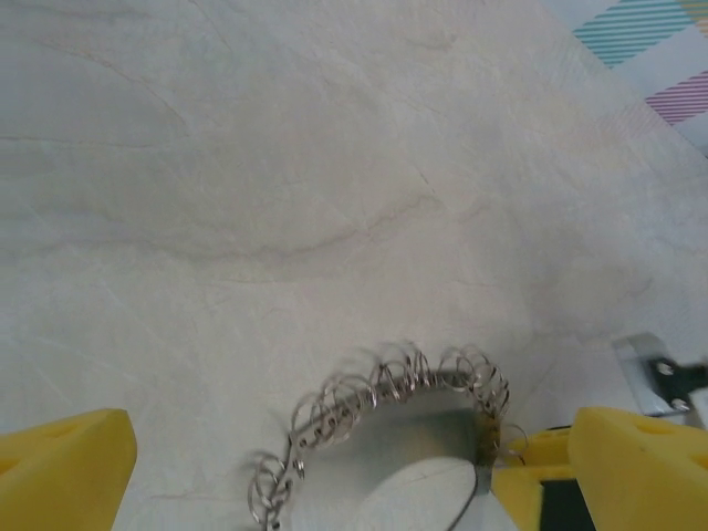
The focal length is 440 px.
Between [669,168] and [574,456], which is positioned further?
[669,168]

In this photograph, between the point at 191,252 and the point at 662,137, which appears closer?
the point at 191,252

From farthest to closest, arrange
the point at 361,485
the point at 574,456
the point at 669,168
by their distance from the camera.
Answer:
the point at 669,168 → the point at 361,485 → the point at 574,456

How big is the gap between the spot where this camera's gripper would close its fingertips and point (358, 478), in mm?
163

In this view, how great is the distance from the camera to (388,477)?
0.808ft

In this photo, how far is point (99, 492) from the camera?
8.2 cm

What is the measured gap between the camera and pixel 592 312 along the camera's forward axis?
400 millimetres

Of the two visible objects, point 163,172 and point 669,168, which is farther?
point 669,168

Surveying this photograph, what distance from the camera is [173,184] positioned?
0.207 metres

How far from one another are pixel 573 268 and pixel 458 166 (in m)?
0.159

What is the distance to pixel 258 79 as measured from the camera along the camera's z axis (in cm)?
24.3

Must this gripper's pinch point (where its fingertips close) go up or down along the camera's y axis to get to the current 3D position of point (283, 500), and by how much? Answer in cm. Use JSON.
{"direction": "down", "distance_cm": 7.9}

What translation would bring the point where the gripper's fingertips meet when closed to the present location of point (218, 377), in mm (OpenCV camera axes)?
(-61, 17, 111)

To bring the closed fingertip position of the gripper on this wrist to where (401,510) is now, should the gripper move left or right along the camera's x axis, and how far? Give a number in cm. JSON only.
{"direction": "right", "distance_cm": 3.0}

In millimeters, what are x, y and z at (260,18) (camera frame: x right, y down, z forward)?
(-51, -144, 250)

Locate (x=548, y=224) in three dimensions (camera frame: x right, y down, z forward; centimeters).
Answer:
(17.7, -3.8, 38.3)

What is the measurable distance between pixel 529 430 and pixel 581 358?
9.8 cm

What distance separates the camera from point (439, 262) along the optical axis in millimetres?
298

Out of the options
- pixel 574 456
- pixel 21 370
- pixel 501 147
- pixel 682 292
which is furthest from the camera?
pixel 682 292

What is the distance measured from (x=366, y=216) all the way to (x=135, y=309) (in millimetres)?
141

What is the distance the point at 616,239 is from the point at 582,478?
0.436 m

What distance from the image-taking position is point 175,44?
8.62 inches

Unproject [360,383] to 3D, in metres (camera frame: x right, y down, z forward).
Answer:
(0.007, 0.066, 0.246)

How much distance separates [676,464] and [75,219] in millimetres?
208

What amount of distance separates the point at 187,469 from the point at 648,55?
639mm

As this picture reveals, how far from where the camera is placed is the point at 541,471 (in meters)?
0.244

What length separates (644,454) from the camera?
0.235 ft
